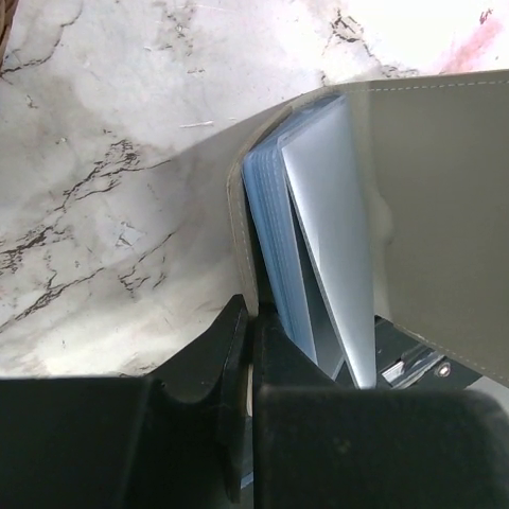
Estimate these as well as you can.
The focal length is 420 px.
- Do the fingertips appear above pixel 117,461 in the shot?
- Yes.
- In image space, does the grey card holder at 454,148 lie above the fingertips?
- Yes.
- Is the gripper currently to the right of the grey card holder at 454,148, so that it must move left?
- No.
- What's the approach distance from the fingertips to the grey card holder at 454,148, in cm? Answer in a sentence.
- The approach-axis offset between the TCP and the grey card holder at 454,148 is 2.4 cm.
